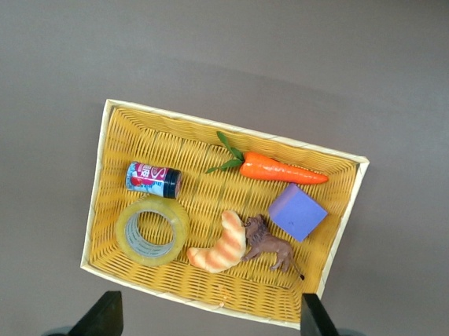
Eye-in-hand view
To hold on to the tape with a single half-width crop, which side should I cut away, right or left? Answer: right
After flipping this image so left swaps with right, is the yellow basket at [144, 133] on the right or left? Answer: right
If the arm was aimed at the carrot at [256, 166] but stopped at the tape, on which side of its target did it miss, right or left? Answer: left
